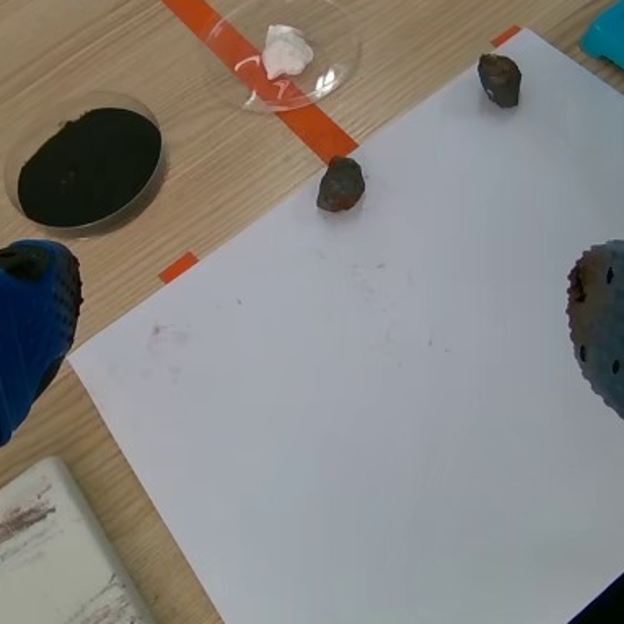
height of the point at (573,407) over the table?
0.0 cm

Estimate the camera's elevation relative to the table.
27.3 cm

